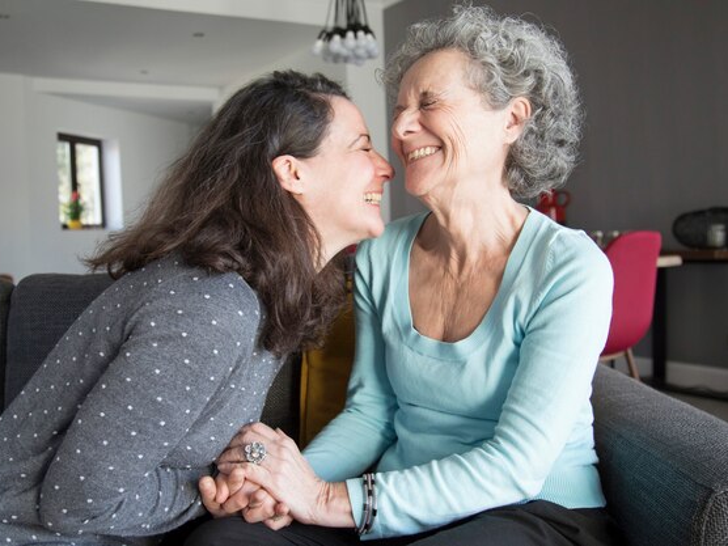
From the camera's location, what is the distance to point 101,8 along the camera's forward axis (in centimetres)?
660

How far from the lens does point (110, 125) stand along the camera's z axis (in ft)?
34.3

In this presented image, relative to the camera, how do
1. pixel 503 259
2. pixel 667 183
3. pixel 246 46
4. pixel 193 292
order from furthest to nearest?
pixel 246 46 → pixel 667 183 → pixel 503 259 → pixel 193 292

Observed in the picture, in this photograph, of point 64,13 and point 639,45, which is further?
point 64,13

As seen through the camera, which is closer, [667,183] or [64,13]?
[667,183]

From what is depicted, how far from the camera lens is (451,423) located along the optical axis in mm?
1256

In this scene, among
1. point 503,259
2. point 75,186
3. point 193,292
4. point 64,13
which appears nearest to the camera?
point 193,292

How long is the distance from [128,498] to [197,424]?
0.14 meters

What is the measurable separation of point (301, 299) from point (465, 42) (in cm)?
58

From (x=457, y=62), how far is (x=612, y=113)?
4062 millimetres

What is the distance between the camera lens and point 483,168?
1.34m

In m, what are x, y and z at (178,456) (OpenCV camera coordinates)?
(-0.29, 0.29, 1.10)

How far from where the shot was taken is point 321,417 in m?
1.63

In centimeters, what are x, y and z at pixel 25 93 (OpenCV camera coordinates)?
(-438, -232, 910)

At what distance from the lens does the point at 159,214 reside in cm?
121

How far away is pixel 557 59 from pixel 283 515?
0.97 metres

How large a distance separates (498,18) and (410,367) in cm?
70

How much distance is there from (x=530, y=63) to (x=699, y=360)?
389 cm

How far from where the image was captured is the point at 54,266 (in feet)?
31.4

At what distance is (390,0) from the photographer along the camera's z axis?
713cm

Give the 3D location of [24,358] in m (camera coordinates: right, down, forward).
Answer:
(-0.75, 0.19, 1.55)

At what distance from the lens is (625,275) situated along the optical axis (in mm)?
3493
